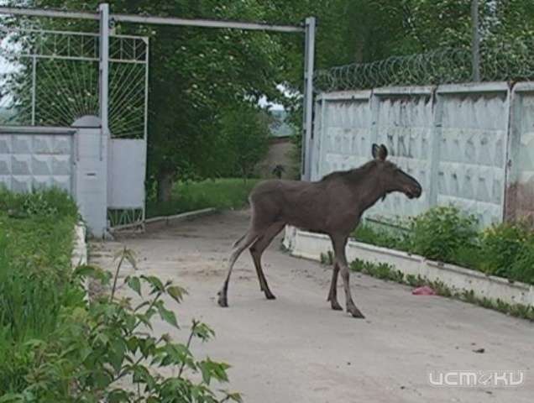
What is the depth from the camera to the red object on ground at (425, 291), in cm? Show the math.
Edges: (411, 291), (435, 291)
Physical span across the line of sight ≈ 27.5 cm
Span in the image = 435 - 411 = 24 px
Focal length ≈ 1010 px
Distance = focal length × physical span / span in the image = 1010 × 27.5 / 24 = 1157.3 cm
